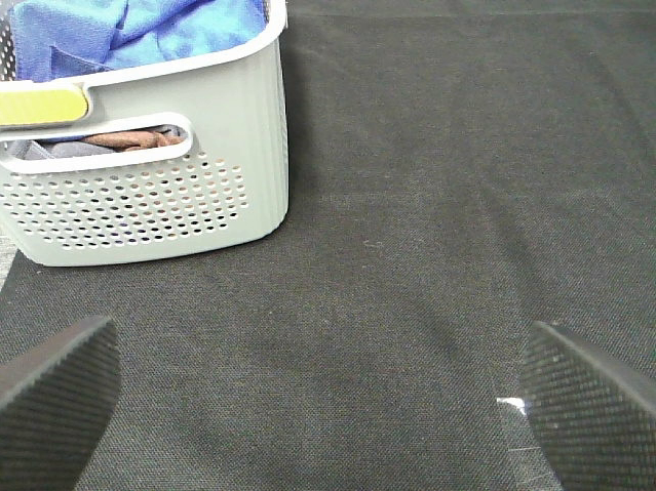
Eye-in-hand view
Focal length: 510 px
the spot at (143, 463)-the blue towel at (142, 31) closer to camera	The spot at (143, 463).
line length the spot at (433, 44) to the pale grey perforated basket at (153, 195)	43.5 centimetres.
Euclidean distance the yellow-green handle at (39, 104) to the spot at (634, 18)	71.8 centimetres.
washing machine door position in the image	No washing machine door in this image.
